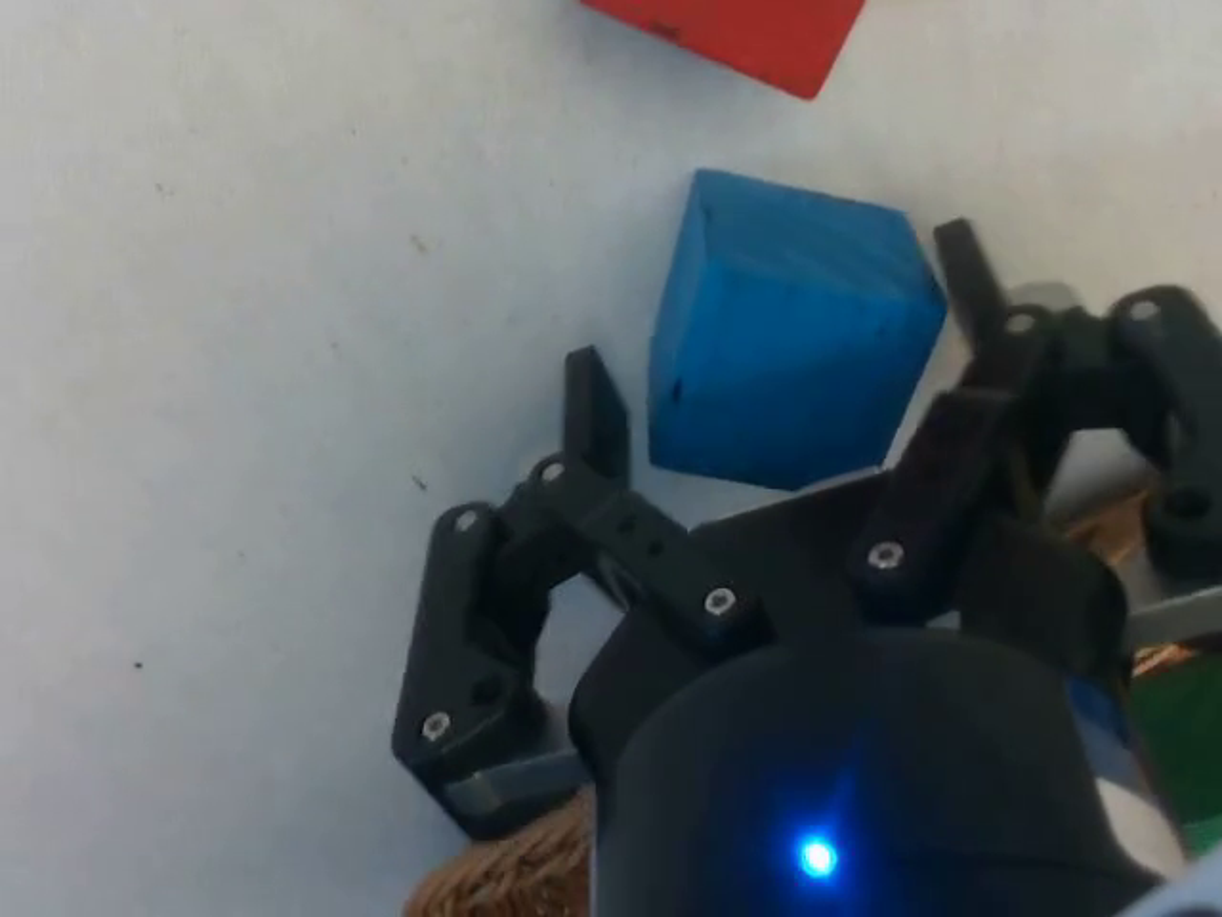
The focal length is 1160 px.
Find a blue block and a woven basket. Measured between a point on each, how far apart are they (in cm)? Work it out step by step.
Blue block: pixel (804, 306), depth ≈ 22.4 cm
Woven basket: pixel (531, 874), depth ≈ 30.7 cm
Difference in the image plane ≈ 14.9 cm
Depth difference = 30.7 - 22.4 = 8.3 cm
Straight-line distance = √(difference in the image plane² + depth difference²) = √(14.9² + 8.3²) = 17.1 cm
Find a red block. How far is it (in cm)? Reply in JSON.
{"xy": [783, 42], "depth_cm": 19.5}
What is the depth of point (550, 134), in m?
0.26
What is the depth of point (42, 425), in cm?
30.2
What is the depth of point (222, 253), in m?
0.27
